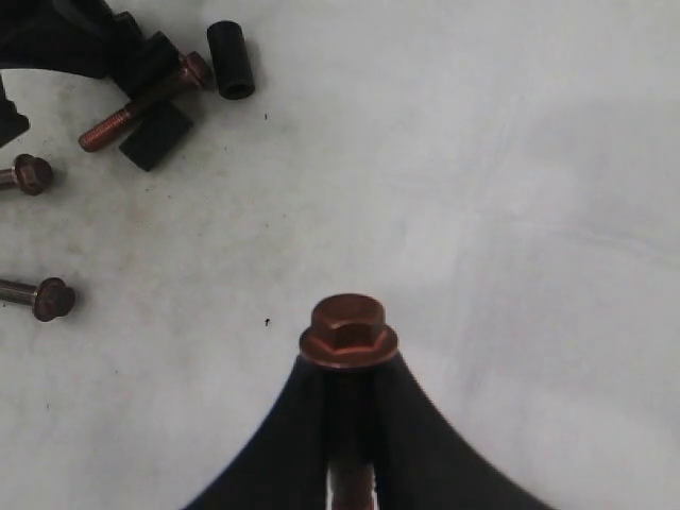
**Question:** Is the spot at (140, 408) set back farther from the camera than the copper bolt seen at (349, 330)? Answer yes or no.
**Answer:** yes

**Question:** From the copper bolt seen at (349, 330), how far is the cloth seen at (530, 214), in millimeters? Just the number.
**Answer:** 167

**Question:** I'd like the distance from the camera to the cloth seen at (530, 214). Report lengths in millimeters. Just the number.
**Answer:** 240

